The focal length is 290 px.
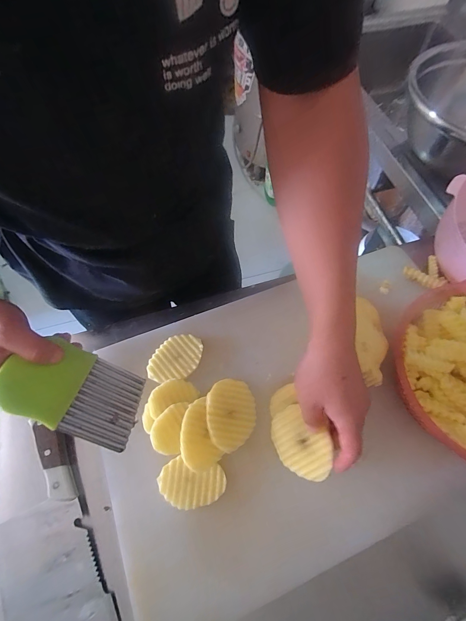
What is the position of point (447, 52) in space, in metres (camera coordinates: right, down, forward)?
(0.454, -0.539, 0.630)

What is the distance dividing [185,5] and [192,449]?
1.255 ft

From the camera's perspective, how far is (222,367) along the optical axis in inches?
16.64

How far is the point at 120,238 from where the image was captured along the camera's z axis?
401mm

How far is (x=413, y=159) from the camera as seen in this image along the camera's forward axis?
26.34 inches

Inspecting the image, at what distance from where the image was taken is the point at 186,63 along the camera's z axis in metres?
0.225

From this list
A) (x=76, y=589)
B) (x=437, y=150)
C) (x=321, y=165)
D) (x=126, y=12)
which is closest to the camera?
(x=321, y=165)

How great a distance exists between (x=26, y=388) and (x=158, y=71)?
1.258 ft

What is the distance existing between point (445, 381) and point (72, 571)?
0.496 m

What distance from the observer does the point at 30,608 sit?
0.308 meters

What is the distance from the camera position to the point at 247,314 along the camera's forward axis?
0.441 m

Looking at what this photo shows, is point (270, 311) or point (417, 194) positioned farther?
point (417, 194)

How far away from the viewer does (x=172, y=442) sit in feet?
1.149

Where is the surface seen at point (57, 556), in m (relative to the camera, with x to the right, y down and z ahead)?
(-0.204, 0.288, 0.326)

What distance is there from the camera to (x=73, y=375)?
1.020 feet

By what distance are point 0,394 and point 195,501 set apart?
9.10 inches

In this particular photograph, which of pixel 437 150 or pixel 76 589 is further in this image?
pixel 437 150

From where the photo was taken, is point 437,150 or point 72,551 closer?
point 72,551

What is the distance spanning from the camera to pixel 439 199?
1.998 feet

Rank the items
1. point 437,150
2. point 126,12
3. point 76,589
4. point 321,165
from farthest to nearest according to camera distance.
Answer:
point 437,150 → point 126,12 → point 76,589 → point 321,165

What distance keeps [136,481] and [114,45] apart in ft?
1.657

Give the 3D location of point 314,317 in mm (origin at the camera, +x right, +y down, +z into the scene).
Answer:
(83, 9, 289)

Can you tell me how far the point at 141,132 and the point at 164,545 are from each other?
1.656 ft
